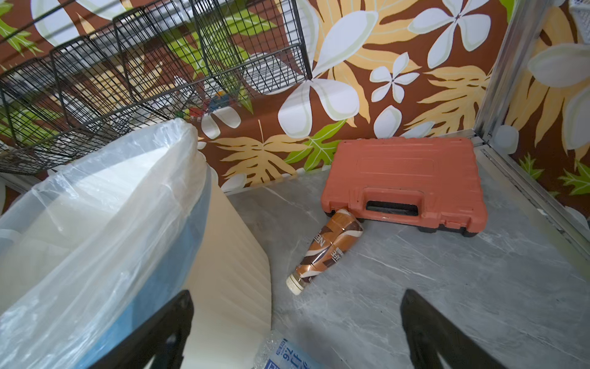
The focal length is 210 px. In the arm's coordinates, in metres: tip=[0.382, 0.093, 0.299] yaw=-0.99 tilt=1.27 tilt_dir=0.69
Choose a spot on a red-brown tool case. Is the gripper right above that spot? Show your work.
Red-brown tool case: pixel (398, 180)
Spot straight below the gripper: (359, 368)
Gap right in the image: about 0.135 m
Gap up in the image: about 0.248 m
Image right, in the arm's axes = (cos(yaw), sin(yaw)) = (cos(-0.99), sin(-0.99)) = (0.549, -0.836)
Image up, in the arm's axes = (-sin(yaw), cos(yaw)) = (0.836, 0.549)
Move = gap right * image right + gap up * image up = 0.135 * (0.549, -0.836) + 0.248 * (0.836, 0.549) = (0.281, 0.023) m
New position = tip + move = (0.382, 0.093) + (0.281, 0.023) = (0.663, 0.116) m
Length of the move = sqrt(0.281^2 + 0.023^2) = 0.282 m
Lined up (within 0.02 m)? 0.282 >= 0.02, so no
